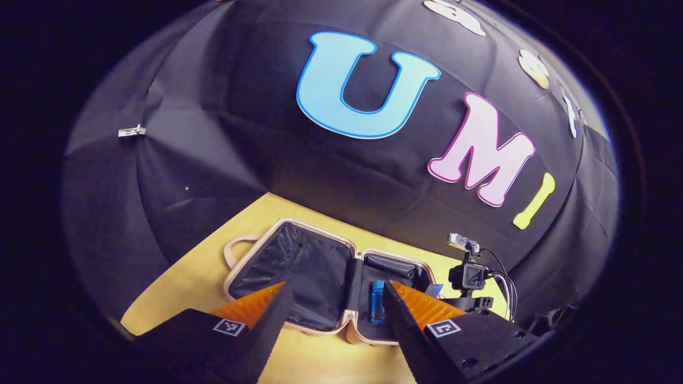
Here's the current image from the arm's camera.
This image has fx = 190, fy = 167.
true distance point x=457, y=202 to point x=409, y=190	6.9 inches.
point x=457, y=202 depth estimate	20.0 inches.
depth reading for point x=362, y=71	13.5 inches.
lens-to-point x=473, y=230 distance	21.9 inches.
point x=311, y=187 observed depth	23.1 inches.
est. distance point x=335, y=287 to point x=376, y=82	20.8 inches.
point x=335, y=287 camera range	14.1 inches.
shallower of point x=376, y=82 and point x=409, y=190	Point x=376, y=82.
